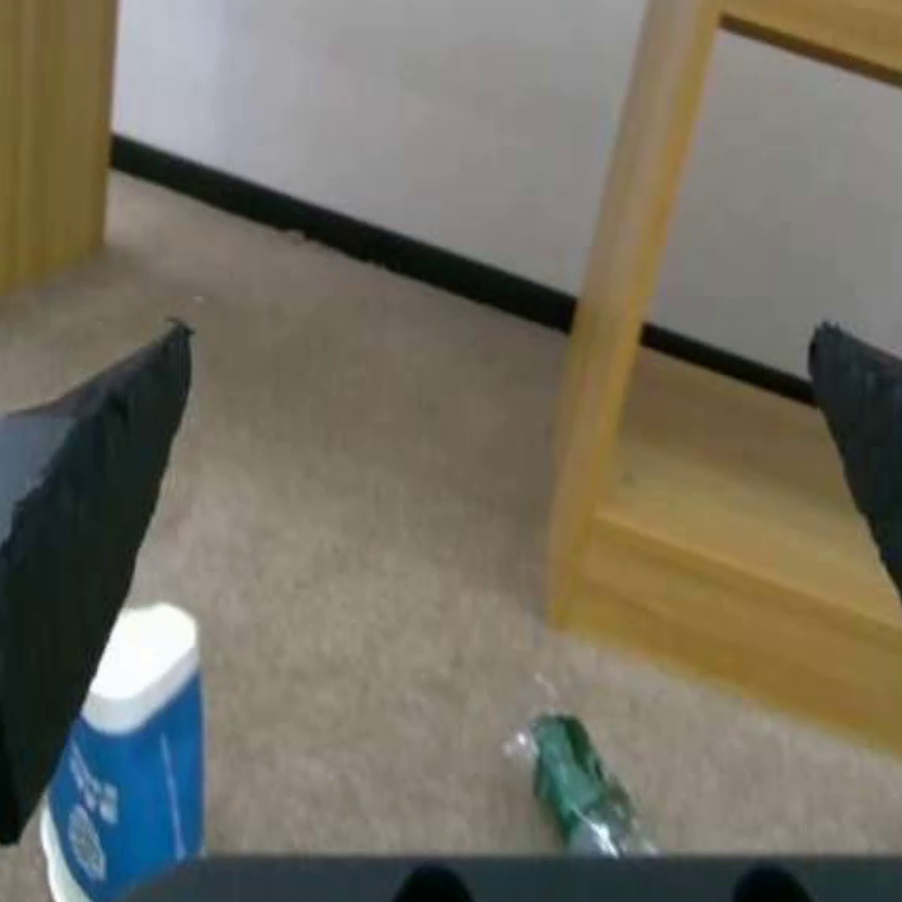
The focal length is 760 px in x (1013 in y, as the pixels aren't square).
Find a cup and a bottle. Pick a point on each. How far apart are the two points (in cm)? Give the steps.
Cup: at (126, 750), depth ≈ 35.6 cm
Bottle: at (576, 785), depth ≈ 46.9 cm
Difference in the image plane ≈ 23.9 cm
Depth difference = 46.9 − 35.6 = 11.3 cm
Distance = √(difference in the image plane² + depth difference²) = √(23.9² + 11.3²) = 26.4 cm
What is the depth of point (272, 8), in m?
1.22
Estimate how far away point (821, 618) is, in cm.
63.1
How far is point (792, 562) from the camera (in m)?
0.66
